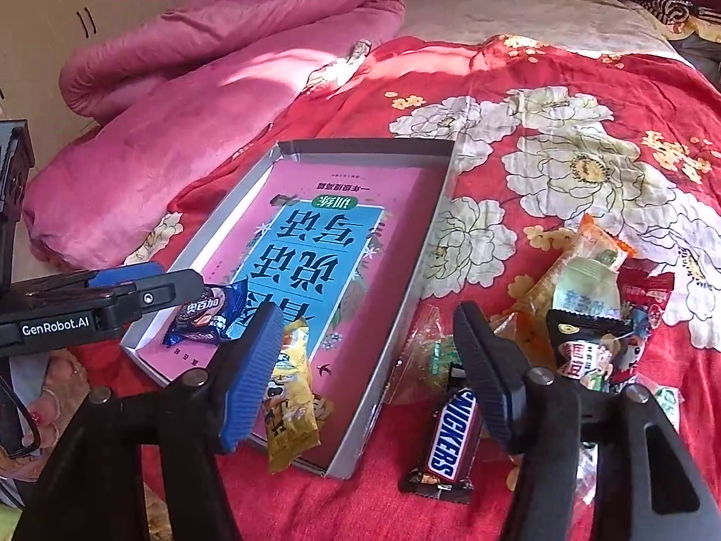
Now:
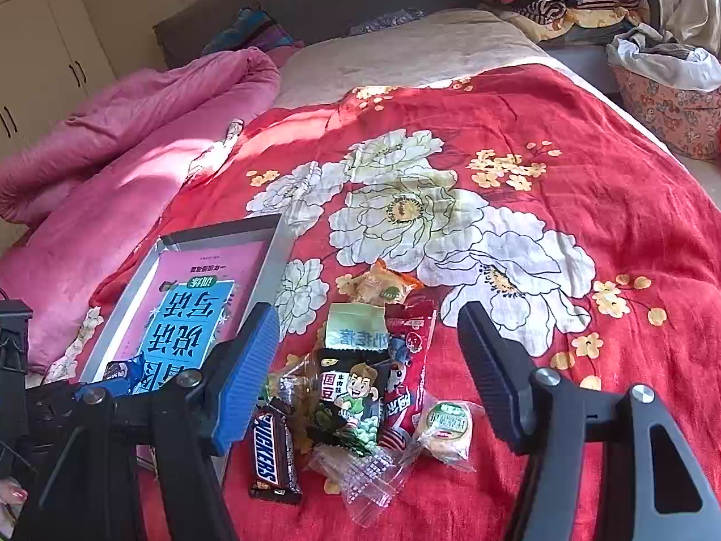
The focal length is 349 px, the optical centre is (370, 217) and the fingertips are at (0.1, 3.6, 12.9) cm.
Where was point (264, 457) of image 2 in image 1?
[448, 445]
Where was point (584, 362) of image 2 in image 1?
out of view
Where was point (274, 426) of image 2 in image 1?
[474, 405]
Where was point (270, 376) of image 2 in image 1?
[448, 339]
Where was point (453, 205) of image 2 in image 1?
[643, 178]
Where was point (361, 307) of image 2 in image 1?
[594, 266]
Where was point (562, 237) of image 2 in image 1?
out of view
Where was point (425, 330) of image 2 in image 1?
[665, 305]
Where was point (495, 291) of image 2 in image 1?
[691, 277]
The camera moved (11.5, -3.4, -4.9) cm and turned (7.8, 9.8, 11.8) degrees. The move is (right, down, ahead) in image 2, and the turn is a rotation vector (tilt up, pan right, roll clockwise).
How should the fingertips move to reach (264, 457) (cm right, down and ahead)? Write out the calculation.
In image 1: (448, 445)
Lens distortion: too large to triangulate
Depth by eye ≈ 19.0 cm
Right of the camera ≈ -7.3 cm
Down from the camera ≈ 16.4 cm
Offset = (right, down, depth) - fingertips = (-7.3, 16.4, 19.0) - (0.1, 3.6, 12.9) = (-7.4, 12.8, 6.1) cm
Between the fingers? no
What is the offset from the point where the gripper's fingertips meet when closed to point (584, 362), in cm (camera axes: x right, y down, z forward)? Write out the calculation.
In image 1: out of view, so can't triangulate
Depth by eye ≈ 18.5 cm
Right of the camera ≈ 14.1 cm
Down from the camera ≈ 9.6 cm
Offset = (right, down, depth) - fingertips = (14.1, 9.6, 18.5) - (0.1, 3.6, 12.9) = (14.0, 6.0, 5.6) cm
Between the fingers? no
